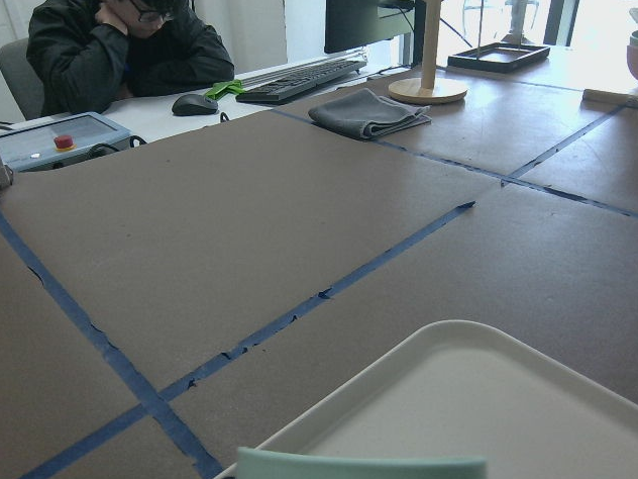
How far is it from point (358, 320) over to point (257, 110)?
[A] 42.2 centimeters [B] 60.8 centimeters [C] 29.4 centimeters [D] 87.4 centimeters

D

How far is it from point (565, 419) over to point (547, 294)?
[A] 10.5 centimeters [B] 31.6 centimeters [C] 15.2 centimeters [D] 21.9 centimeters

A

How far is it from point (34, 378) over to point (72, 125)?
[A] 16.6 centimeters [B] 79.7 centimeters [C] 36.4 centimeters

B

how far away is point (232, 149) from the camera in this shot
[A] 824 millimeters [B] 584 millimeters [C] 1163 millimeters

B

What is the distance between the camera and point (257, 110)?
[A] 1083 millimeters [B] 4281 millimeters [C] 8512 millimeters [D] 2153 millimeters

A

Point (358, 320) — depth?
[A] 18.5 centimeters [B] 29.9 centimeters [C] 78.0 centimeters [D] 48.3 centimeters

B

